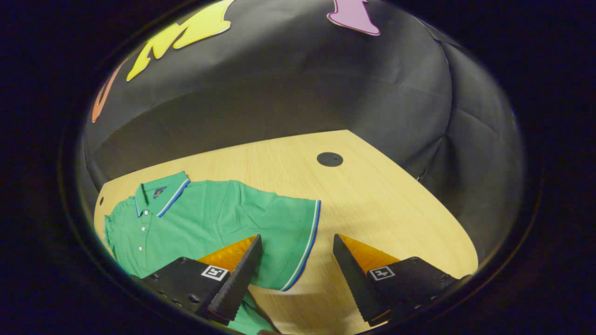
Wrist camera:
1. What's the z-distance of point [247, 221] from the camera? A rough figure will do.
18 cm
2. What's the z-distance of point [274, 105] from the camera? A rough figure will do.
29 cm
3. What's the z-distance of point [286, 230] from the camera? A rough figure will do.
17 cm
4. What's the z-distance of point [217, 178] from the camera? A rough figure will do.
24 cm
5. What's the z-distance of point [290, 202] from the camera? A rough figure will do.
20 cm
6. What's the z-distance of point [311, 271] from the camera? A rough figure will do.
12 cm
